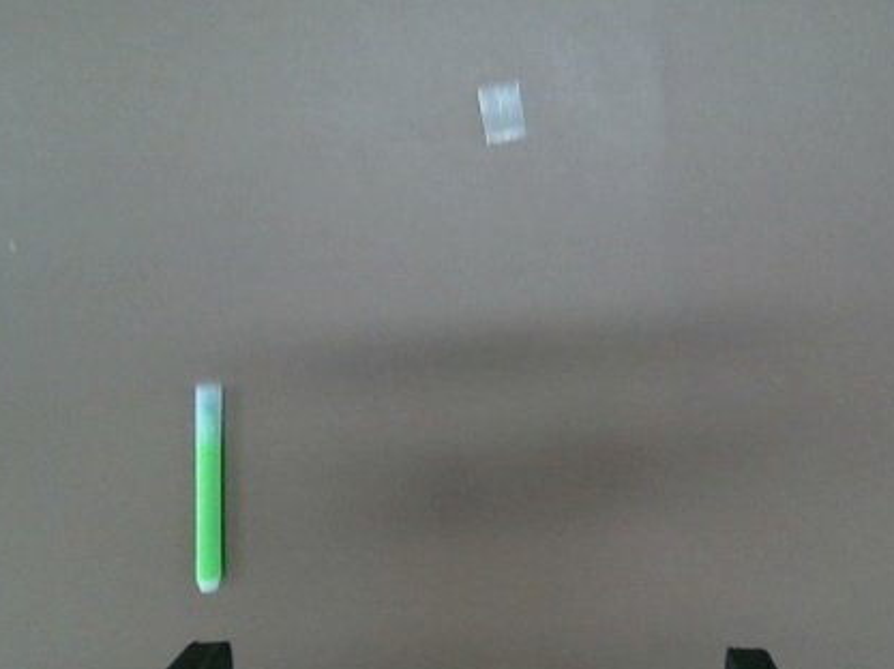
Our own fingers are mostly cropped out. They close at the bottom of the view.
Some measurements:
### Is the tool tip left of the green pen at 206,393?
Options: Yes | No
No

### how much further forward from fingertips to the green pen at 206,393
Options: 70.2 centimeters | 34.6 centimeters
34.6 centimeters

